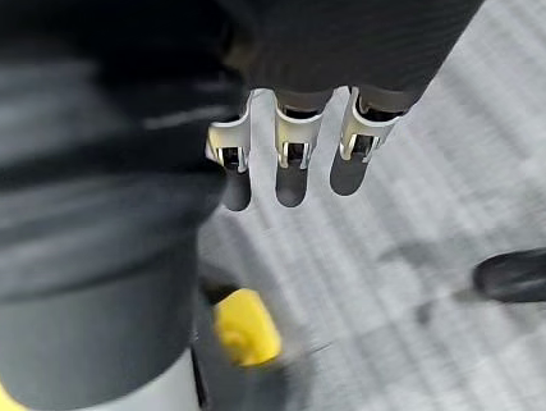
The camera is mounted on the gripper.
depth reading for the point at column 450, row 400 = 520 mm
the point at column 257, row 339 z-depth = 583 mm
3D dist the point at column 257, row 339 to the point at column 381, row 185 = 315 mm
distance from camera to the point at column 405, row 298 = 573 mm
measured distance the point at column 450, row 400 to the point at column 210, row 254 = 454 mm
foreground pick, the point at column 210, row 254 vs the point at column 490, row 136 = the point at column 490, row 136
